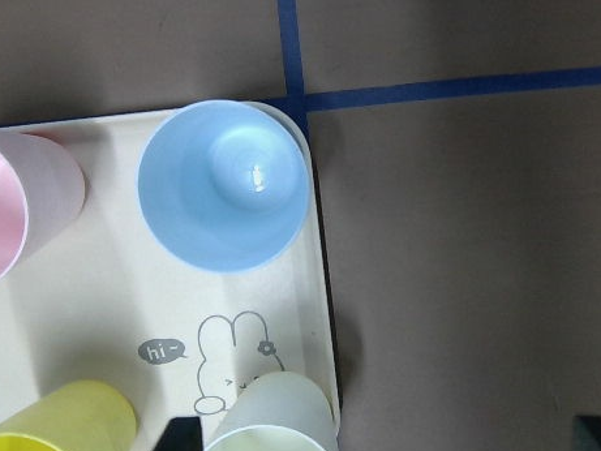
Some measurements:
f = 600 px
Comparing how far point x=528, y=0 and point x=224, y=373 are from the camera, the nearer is point x=528, y=0.
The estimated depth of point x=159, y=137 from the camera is 0.27m.
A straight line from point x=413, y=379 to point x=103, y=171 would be 0.22m long.
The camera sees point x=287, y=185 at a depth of 0.34m.
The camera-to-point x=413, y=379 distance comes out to 0.37m.
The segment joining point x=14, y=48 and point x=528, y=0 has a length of 0.28m.
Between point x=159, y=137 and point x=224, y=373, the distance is 0.16m.
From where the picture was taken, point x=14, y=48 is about 0.35m away.
